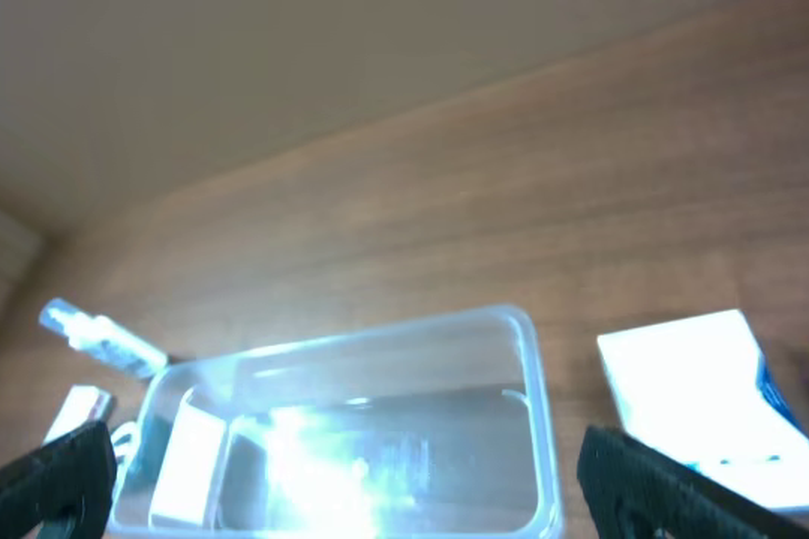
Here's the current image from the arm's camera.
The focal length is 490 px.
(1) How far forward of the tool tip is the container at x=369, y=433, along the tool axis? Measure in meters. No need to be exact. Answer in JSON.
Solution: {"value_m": 0.23}
